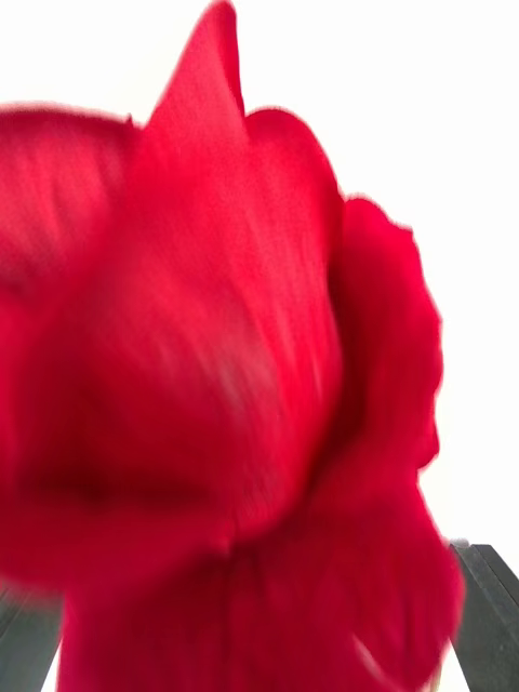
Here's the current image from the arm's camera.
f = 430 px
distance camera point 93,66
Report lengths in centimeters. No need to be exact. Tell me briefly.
Its depth is about 9 centimetres.
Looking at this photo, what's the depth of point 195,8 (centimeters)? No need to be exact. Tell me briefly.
It's 9 centimetres away.
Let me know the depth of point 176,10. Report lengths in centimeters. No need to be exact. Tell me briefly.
The camera is 9 centimetres from point 176,10.
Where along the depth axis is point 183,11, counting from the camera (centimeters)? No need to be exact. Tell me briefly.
Maybe 9 centimetres.
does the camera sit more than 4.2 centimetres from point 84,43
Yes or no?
yes
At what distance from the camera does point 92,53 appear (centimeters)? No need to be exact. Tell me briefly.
It's roughly 9 centimetres from the lens.
